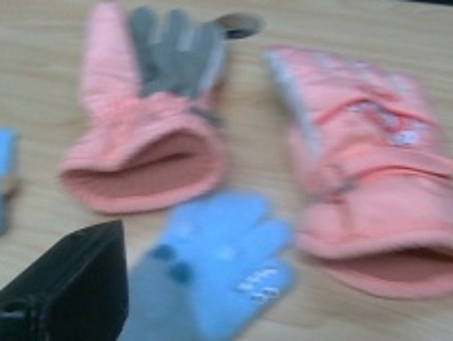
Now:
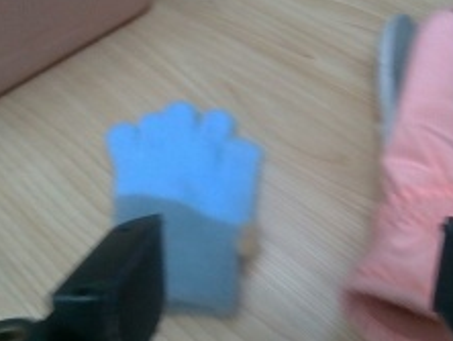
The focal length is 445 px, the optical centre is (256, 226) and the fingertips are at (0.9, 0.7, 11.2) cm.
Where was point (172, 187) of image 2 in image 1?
out of view
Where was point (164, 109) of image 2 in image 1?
out of view
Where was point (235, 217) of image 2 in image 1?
out of view
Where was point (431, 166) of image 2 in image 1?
[106, 95]
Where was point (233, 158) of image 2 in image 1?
out of view
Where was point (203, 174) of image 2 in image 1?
out of view
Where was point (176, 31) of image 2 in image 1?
out of view
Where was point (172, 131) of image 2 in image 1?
out of view
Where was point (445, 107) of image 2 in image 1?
[110, 57]
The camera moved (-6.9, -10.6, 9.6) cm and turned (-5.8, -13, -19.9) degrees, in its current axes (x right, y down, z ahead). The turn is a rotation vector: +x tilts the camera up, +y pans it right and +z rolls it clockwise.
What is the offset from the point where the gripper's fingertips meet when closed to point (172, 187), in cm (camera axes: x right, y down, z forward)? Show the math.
Same point in image 1: out of view, so can't triangulate
Depth by eye ≈ 23.0 cm
Right of the camera = (x − centre x) × depth / focal length = (172 − 256) × 23.0 / 445 = -4.3 cm
Down from the camera = (y − centre y) × depth / focal length = (187 − 226) × 23.0 / 445 = -2.0 cm
From the fingertips = (right, down, depth) − fingertips = (-4.3, -2.0, 23.0) − (0.9, 0.7, 11.2) = (-5.2, -2.7, 11.8) cm
Between the fingers? no
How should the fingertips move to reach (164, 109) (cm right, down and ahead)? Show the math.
Same point in image 1: out of view, so can't triangulate
Depth by eye ≈ 27.4 cm
Right of the camera = (x − centre x) × depth / focal length = (164 − 256) × 27.4 / 445 = -5.7 cm
Down from the camera = (y − centre y) × depth / focal length = (109 − 226) × 27.4 / 445 = -7.2 cm
From the fingertips = (right, down, depth) − fingertips = (-5.7, -7.2, 27.4) − (0.9, 0.7, 11.2) = (-6.6, -7.9, 16.2) cm
Between the fingers? no
